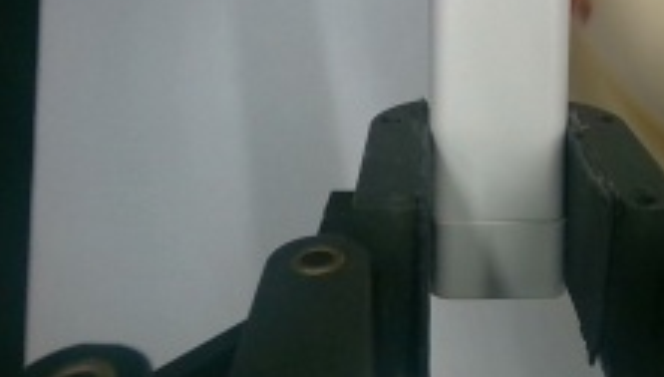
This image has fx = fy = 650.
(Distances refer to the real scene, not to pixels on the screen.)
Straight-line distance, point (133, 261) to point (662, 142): 0.145 metres.
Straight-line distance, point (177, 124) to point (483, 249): 0.136 metres.
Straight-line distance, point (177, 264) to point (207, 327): 0.020 metres.
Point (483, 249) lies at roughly 0.092 metres from the camera.
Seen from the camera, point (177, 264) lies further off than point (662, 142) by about 0.085 metres.
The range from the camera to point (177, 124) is 0.206 metres.
